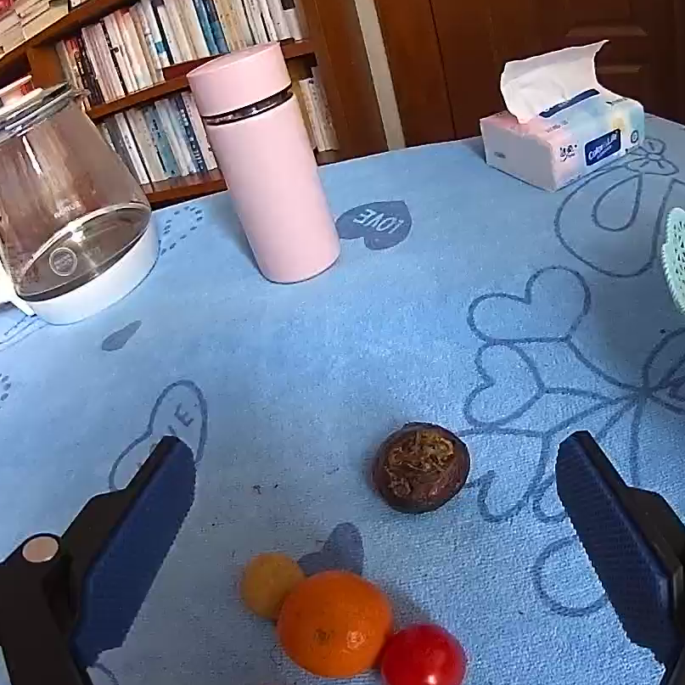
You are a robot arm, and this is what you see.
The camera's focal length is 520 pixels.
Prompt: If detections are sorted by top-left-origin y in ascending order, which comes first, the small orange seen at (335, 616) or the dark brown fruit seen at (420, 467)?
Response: the dark brown fruit

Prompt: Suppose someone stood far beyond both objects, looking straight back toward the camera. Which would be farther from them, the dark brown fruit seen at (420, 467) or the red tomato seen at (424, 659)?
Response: the red tomato

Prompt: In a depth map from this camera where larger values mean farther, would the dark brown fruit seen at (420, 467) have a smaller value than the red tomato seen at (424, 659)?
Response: no

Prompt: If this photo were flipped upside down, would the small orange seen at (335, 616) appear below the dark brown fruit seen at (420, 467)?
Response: no

